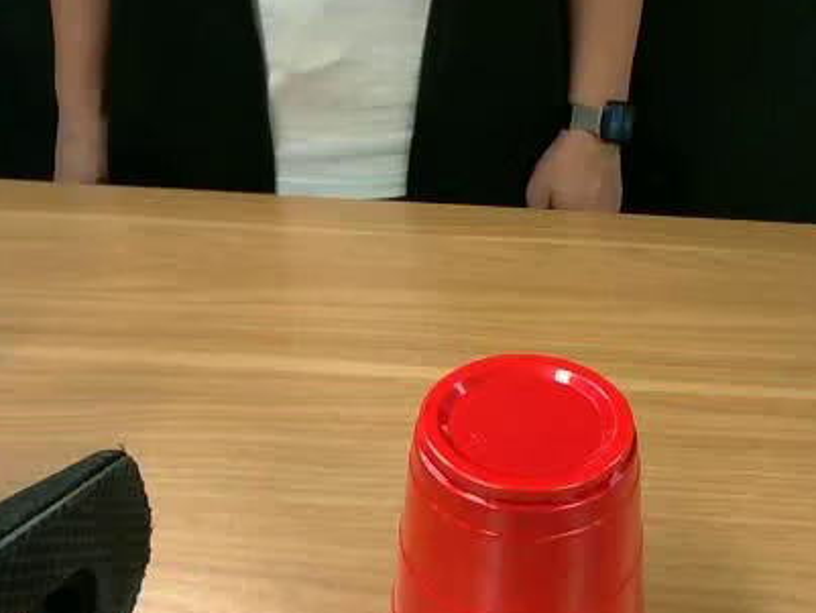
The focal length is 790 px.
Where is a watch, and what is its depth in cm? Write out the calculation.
Location: (609, 121)
Opposite edges: (568, 123), (633, 123)
Size in the image = 633 − 568 = 65 px
Actual size ≈ 5.5 cm
Distance from the camera = focal length × actual size ÷ size in the image = 790 × 5.5 ÷ 65 = 66.8 cm
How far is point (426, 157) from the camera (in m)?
0.682
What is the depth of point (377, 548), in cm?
32.2
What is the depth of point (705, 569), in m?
0.318
